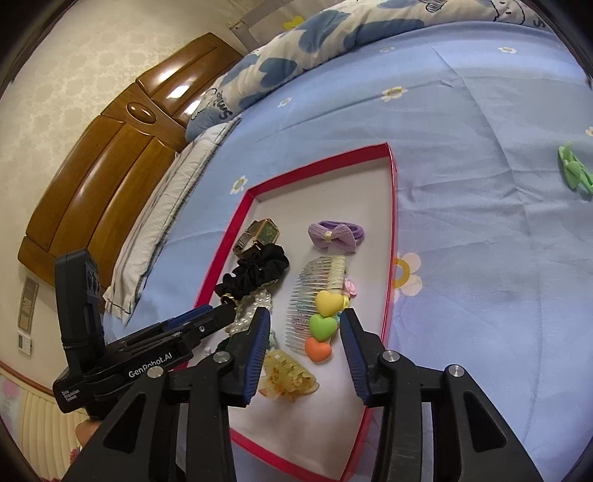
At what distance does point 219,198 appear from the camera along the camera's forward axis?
1.418 feet

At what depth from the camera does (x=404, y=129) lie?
0.742 feet

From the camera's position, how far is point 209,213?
0.43m

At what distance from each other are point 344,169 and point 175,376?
0.25 meters

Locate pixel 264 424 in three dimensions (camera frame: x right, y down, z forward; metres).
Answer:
(-0.031, 0.141, 0.151)

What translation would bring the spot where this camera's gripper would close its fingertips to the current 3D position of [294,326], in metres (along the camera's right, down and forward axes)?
(-0.007, 0.024, 0.058)

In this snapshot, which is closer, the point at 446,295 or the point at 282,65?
the point at 446,295

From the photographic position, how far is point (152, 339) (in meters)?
0.13

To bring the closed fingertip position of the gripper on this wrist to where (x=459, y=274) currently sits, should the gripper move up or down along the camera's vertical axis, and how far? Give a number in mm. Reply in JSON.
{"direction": "up", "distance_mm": 23}

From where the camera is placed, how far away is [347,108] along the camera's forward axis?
324mm

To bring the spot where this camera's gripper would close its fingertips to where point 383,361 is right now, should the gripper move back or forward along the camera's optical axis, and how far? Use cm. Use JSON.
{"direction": "back", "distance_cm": 5.6}

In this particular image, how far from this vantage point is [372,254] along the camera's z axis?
0.18 metres

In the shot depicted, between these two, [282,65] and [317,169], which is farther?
[282,65]

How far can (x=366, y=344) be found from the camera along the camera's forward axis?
87mm

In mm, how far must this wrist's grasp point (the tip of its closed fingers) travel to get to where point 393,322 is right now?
65

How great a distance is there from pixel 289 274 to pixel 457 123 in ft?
0.84

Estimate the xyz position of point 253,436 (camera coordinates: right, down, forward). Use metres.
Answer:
(-0.041, 0.155, 0.147)

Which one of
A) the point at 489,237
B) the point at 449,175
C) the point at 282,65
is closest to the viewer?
the point at 489,237

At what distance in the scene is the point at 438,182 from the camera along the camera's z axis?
0.568 ft

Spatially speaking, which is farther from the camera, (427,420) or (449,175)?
(449,175)

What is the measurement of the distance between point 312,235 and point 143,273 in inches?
20.42

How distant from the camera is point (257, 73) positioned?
614 mm

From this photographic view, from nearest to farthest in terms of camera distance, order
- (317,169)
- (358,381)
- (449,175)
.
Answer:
1. (358,381)
2. (449,175)
3. (317,169)

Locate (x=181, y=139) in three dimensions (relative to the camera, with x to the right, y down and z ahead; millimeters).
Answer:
(-595, -577, 920)

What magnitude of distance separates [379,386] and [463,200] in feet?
0.54

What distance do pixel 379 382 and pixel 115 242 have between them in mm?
1061

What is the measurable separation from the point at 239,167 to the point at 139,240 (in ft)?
1.17
